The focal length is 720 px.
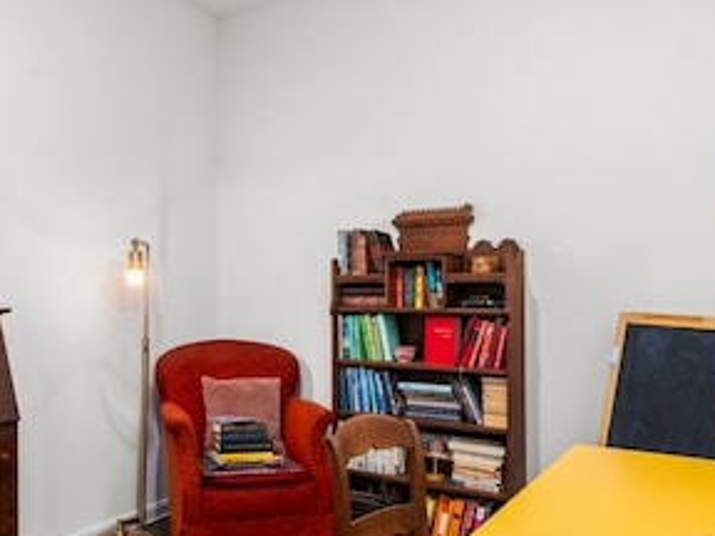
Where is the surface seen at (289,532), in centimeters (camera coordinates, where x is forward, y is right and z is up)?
(322, -32, -120)

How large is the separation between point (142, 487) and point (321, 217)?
1.78 meters

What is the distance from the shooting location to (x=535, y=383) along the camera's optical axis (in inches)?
139

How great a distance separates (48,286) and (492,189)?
2.20 metres

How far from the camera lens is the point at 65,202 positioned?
10.9ft

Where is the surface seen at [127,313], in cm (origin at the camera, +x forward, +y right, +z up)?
(366, -123, -24)

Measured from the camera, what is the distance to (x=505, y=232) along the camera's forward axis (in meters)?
3.65

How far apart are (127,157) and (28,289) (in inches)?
38.3

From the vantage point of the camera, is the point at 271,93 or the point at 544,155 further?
the point at 271,93

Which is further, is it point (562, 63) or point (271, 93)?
point (271, 93)

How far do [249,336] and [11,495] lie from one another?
1.89 metres

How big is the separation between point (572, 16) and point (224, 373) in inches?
94.9

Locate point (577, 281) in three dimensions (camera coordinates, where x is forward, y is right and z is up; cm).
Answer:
(349, 96, -7)

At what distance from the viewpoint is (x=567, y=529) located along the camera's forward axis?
1.44 m

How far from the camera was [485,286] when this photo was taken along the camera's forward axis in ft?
11.7

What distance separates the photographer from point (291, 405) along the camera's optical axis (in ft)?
12.2

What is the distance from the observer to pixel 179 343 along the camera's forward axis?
4031 mm

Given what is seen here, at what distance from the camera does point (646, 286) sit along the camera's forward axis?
11.0 feet

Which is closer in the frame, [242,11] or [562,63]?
[562,63]

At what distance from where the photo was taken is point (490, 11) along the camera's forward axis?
3722mm

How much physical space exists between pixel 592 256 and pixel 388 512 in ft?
6.36
